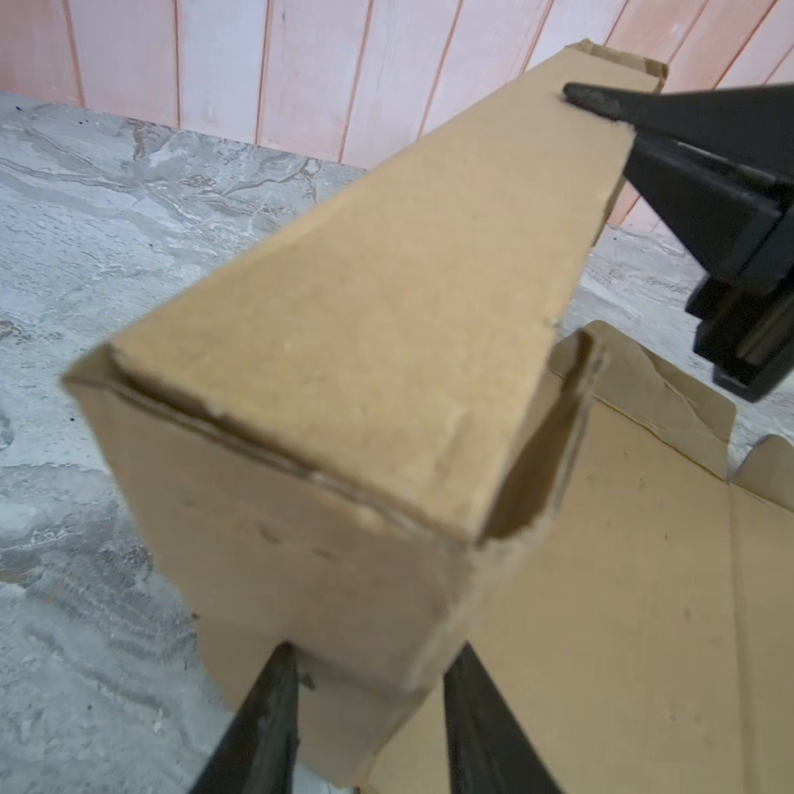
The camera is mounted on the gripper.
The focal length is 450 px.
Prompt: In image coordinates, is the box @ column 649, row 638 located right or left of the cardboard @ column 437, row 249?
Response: right

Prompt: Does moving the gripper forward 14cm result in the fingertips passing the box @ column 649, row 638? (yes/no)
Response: yes

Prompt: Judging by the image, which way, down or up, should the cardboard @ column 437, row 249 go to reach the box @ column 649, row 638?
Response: down

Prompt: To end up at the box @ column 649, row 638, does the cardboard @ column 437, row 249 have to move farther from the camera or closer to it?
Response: farther

